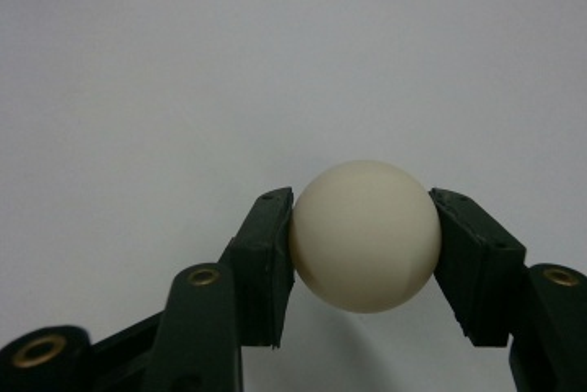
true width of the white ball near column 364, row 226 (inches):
1.4
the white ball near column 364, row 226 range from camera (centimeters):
8.1
